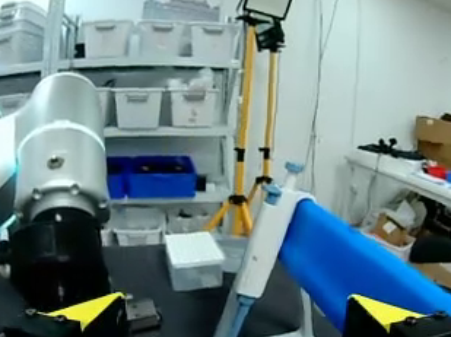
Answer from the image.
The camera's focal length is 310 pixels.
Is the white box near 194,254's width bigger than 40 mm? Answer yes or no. yes
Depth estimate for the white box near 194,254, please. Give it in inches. Approximately 23.3 in.
